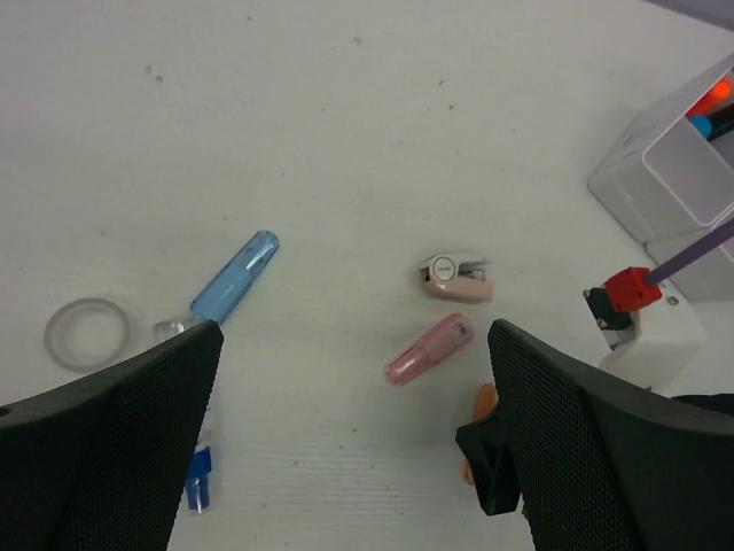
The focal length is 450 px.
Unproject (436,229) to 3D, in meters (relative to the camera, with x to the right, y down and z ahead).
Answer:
(0.056, -0.045, 0.407)

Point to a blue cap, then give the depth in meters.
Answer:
[236, 276], 0.335 meters

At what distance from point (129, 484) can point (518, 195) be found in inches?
16.45

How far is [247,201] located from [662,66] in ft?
1.73

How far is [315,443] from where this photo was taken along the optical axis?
0.34 meters

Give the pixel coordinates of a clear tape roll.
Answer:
(86, 333)

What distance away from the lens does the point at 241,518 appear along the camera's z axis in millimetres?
320

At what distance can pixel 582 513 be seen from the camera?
3.43 inches

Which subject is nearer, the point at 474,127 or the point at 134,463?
the point at 134,463

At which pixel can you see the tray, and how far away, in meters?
[671,172], 0.439 meters

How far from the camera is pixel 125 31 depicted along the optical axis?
1.161 ft

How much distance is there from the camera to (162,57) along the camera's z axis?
1.178 feet

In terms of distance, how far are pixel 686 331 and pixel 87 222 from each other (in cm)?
39.3

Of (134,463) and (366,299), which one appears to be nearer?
(134,463)

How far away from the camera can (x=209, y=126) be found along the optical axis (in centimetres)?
36.1

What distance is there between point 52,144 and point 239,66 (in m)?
0.16

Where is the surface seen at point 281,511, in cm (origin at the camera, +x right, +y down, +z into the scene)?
(-6.9, 17.2, 32.8)

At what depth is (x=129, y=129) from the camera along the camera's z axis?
0.34 metres

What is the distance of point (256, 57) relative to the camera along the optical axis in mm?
383

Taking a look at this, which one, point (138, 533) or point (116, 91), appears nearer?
point (138, 533)
